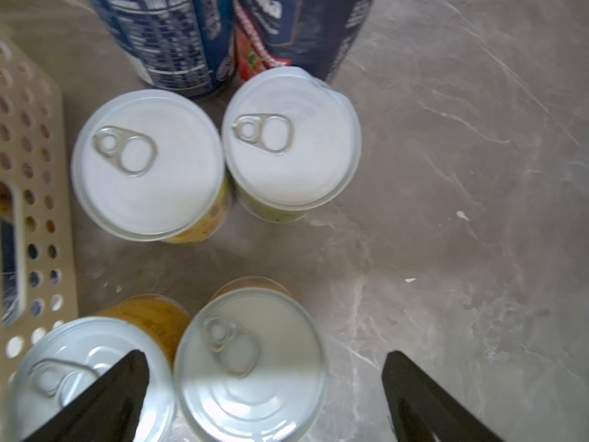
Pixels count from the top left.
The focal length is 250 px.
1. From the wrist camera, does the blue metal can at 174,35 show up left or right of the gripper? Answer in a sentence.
To grasp the blue metal can at 174,35, the jaws have to slide left.
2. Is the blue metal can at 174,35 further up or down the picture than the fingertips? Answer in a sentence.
The blue metal can at 174,35 is further up in the picture.
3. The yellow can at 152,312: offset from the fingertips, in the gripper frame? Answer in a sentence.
In the gripper frame, the offset from the fingertips to the yellow can at 152,312 is 0.064 m to the left, 0.021 m down and 0.045 m forward.
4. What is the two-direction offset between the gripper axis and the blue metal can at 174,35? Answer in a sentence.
In gripper coordinates, pointing the fingers straight at the blue metal can at 174,35 calls for a shift of 0.049 m to the left and 0.113 m up.
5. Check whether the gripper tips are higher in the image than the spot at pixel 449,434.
Yes.
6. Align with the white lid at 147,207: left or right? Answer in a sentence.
Relative to my fingers, the white lid at 147,207 is on my left.
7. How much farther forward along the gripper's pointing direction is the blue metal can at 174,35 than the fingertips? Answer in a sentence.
Measured along the approach axis, the fingertips are short of the blue metal can at 174,35 by 0.102 m.
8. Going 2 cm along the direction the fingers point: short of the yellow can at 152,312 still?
yes
